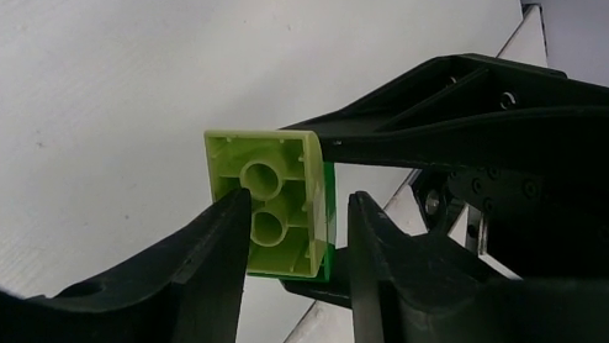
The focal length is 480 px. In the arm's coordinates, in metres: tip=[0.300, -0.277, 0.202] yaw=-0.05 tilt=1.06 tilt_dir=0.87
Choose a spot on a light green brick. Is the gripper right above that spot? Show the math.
Light green brick: pixel (276, 164)
Going straight down, the gripper lands at: (296, 199)
Error right in the picture ≈ -0.010 m
Error up in the picture ≈ 0.013 m
Picture right, in the arm's axes = (cos(yaw), sin(yaw)) = (cos(-0.05), sin(-0.05)) = (0.999, -0.050)
Picture up, in the arm's axes = (-sin(yaw), cos(yaw)) = (0.050, 0.999)
Move = error right · picture right + error up · picture up = -0.010 · (0.999, -0.050) + 0.013 · (0.050, 0.999) = (-0.009, 0.013) m
Goal = tip + move = (0.300, -0.277) + (-0.009, 0.013) = (0.291, -0.264) m
Distance to move = √((-0.009)² + 0.013²) = 0.016 m
Lined up (within 0.02 m)? 0.016 < 0.02, so yes
